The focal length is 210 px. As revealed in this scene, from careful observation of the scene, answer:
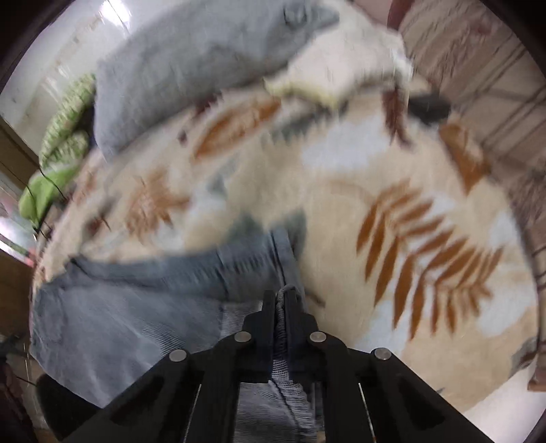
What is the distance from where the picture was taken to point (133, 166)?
1.110ft

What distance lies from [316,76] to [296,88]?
38 millimetres

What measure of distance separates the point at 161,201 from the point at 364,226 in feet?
0.83

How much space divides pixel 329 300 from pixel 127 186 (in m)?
0.39

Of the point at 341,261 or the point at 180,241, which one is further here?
the point at 180,241

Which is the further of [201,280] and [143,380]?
[201,280]

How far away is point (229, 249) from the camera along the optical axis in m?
0.17

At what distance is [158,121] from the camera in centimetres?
38.1

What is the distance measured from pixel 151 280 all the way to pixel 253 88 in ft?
1.26

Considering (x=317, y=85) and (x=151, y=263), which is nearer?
(x=151, y=263)

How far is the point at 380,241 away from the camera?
16.2 cm

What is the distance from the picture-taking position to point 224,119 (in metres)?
0.31

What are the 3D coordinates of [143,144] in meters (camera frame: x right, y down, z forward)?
(-0.300, -0.214, 0.365)

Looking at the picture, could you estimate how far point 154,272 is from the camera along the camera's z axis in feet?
0.62

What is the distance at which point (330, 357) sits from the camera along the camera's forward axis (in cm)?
6.4

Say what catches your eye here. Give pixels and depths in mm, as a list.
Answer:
- pants (137, 307): 173 mm

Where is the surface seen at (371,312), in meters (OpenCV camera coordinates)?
(0.073, 0.056, 0.142)

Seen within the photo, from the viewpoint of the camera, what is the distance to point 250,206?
0.21 metres
